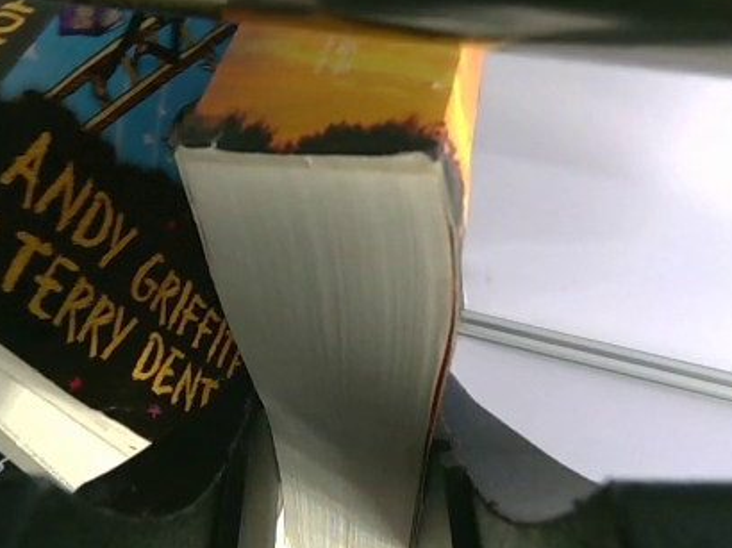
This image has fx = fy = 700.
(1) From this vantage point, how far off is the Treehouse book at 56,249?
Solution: 119 millimetres
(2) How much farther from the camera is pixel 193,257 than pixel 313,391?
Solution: 53 millimetres
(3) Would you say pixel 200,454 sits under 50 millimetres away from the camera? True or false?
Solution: false
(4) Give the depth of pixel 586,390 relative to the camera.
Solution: 884 millimetres
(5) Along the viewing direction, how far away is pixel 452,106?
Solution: 68 millimetres
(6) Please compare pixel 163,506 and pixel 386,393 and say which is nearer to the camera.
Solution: pixel 163,506
